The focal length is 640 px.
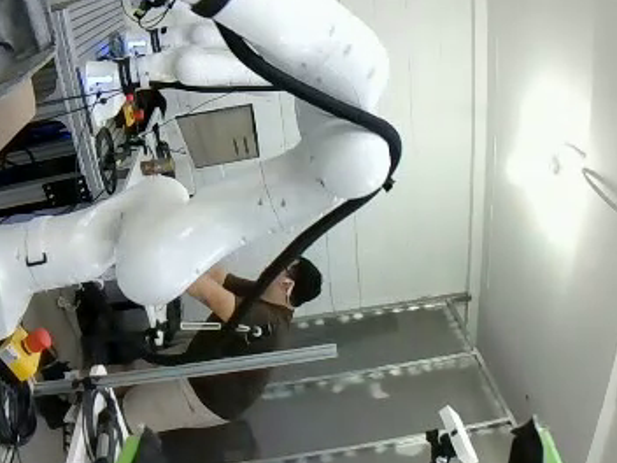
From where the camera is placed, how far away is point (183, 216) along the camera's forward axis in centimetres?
88.4

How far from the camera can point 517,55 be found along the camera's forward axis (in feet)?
11.431

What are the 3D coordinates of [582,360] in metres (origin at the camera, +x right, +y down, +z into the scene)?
(1.403, 0.639, 2.993)

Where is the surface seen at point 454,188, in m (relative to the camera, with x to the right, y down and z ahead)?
(1.004, -0.302, 4.291)

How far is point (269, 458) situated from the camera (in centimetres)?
339.2

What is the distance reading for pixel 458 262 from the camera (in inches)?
176.25

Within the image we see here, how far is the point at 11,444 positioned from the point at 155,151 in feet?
6.485

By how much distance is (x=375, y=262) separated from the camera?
4442 millimetres

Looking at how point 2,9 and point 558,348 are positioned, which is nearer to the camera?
point 2,9

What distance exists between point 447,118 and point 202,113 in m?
1.774

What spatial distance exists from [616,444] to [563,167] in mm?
1413

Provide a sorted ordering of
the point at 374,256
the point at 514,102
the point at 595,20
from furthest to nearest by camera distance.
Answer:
the point at 374,256 > the point at 514,102 > the point at 595,20

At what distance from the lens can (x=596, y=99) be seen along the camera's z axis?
2.699 meters

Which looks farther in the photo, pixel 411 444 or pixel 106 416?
pixel 411 444

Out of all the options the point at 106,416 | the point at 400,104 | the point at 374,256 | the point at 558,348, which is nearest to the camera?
the point at 106,416

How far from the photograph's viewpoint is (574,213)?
305.9 centimetres

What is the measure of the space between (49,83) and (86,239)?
130.9 centimetres

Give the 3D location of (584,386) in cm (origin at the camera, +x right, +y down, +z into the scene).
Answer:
(140.3, 76.6, 294.7)

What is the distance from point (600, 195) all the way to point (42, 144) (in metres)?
2.426

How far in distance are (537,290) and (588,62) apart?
54.05 inches

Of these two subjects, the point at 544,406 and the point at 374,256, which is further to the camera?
the point at 374,256

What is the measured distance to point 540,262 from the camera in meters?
3.469

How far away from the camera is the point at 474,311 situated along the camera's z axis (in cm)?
448.8
